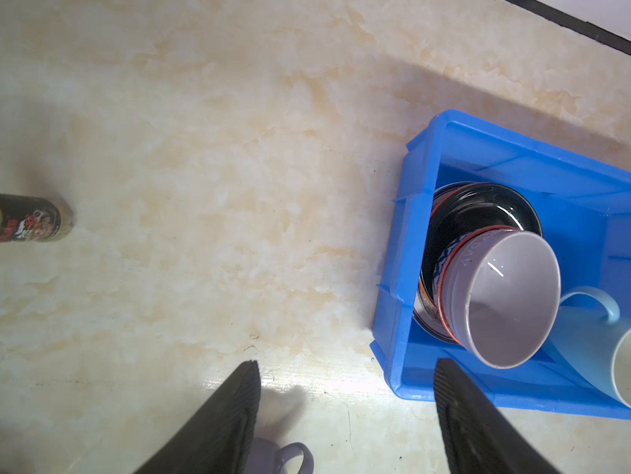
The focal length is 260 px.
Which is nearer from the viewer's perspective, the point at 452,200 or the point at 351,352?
the point at 452,200

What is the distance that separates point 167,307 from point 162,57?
245 millimetres

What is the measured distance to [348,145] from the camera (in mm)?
313

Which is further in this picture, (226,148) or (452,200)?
(226,148)

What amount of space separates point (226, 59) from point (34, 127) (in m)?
0.19

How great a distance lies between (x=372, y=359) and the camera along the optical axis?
32.3 cm

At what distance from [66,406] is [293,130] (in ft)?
1.14

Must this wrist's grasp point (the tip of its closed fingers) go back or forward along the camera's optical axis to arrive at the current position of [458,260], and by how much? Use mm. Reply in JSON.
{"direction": "forward", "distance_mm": 125}

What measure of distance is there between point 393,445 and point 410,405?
1.94 inches

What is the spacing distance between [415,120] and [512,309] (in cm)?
23.0

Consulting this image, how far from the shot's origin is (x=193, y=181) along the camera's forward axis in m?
0.30

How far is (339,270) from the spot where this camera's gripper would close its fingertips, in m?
0.22

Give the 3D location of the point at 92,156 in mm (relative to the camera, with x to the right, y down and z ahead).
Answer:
(-221, -76, 289)

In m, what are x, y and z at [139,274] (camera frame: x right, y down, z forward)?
(-0.179, 0.035, 0.296)

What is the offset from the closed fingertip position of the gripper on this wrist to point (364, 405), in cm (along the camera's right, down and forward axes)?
(5.2, 14.3, 22.9)

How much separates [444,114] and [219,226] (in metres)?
0.25

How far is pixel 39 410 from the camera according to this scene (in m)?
0.29

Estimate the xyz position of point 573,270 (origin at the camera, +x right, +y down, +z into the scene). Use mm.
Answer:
(374, 46, 347)

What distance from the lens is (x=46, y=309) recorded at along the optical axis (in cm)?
29.0

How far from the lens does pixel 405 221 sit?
0.765ft

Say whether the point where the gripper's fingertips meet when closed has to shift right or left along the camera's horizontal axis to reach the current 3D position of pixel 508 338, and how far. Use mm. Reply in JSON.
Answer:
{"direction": "right", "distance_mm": 171}

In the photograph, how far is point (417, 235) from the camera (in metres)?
0.22

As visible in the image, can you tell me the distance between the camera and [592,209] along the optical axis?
0.35 meters

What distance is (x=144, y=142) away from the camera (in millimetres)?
293

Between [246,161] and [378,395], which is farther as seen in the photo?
[378,395]
